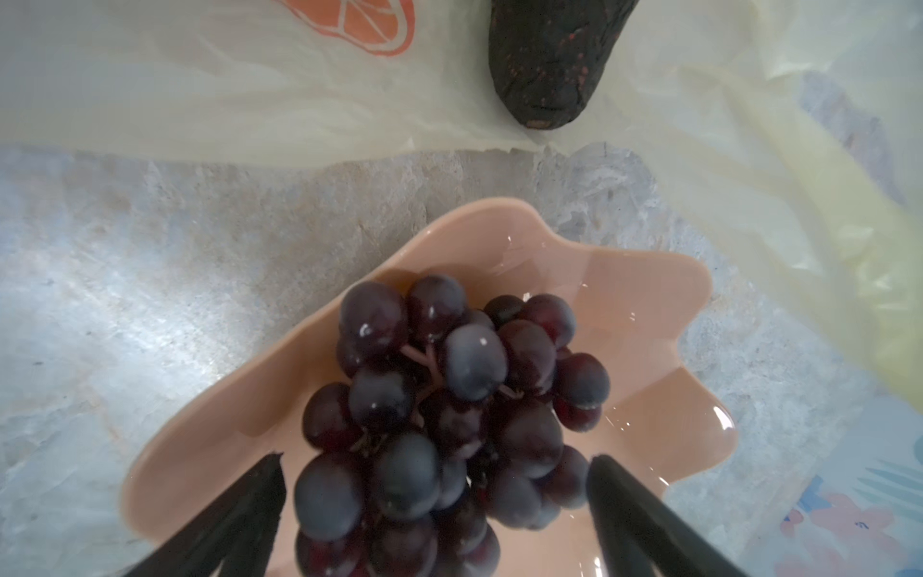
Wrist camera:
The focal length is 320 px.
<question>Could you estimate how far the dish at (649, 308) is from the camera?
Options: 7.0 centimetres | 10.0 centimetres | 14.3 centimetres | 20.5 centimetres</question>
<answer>14.3 centimetres</answer>
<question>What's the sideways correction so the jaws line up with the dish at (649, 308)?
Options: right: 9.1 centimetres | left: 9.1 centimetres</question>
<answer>right: 9.1 centimetres</answer>
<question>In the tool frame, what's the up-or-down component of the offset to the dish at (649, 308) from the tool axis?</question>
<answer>up: 1.7 centimetres</answer>
